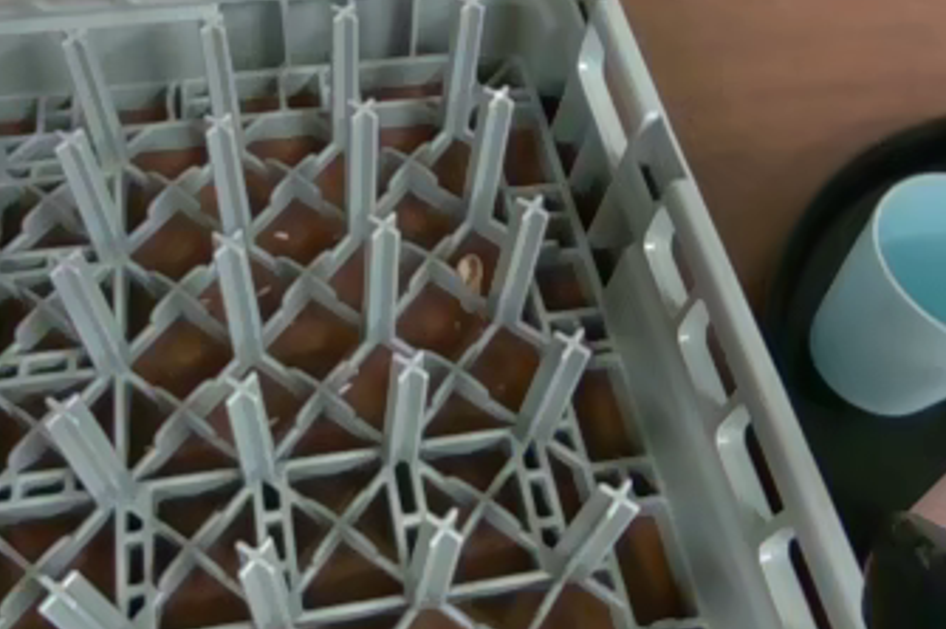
Query: From the fingertips, how far forward (along the gripper axis) is the rack at <653, 215>?
Result: 244 millimetres
Query: Left or right: which way must the jaws travel to line up with the rack at <653, 215>?
Result: Right
